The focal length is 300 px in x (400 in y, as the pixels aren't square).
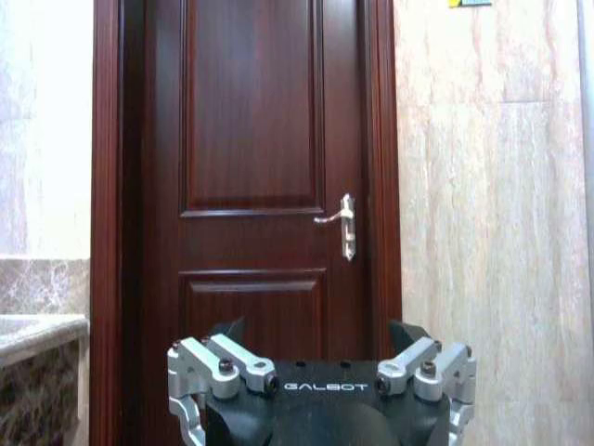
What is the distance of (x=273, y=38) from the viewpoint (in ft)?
3.120

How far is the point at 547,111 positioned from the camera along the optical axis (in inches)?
32.85

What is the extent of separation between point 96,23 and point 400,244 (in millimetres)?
971

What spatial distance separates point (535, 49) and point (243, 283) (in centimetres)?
97.1

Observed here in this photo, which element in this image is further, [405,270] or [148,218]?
[148,218]

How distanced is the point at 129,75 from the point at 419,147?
851 mm

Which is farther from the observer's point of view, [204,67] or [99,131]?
[204,67]

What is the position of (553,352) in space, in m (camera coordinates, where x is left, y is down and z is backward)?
(-0.660, 0.247, -0.802)

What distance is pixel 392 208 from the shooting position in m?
0.812

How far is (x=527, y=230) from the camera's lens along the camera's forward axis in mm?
819

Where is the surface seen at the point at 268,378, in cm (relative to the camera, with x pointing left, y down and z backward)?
(1.6, 5.1, -13.6)

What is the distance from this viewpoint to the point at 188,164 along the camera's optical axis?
3.079 ft

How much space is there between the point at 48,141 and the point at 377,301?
97.9 centimetres

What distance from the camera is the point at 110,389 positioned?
2.639 feet

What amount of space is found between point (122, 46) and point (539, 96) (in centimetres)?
117.9

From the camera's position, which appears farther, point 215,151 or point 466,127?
point 215,151

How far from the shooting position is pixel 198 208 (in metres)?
0.933

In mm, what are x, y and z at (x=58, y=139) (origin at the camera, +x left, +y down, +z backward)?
(697, -187, -848)

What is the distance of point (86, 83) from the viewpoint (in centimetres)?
85.7

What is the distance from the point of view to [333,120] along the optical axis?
938mm

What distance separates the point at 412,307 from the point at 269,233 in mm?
437
